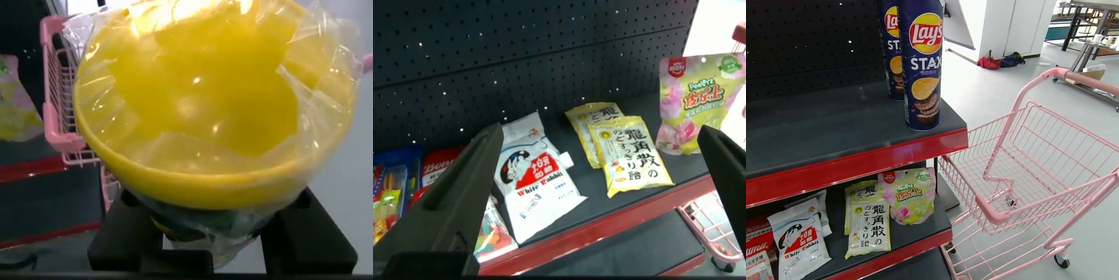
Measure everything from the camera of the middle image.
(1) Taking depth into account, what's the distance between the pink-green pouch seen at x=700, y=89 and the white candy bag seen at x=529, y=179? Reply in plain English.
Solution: Close to 0.356 metres.
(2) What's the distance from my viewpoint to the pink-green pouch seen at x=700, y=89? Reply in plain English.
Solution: 0.450 metres from the camera.
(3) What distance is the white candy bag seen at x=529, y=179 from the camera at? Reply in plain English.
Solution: Its depth is about 0.463 metres.
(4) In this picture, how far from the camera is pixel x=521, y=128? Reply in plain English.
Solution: Approximately 0.529 metres.
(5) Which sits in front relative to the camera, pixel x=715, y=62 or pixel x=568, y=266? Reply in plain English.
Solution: I'd say pixel x=715, y=62.
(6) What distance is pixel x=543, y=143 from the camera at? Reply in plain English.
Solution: Roughly 0.507 metres.
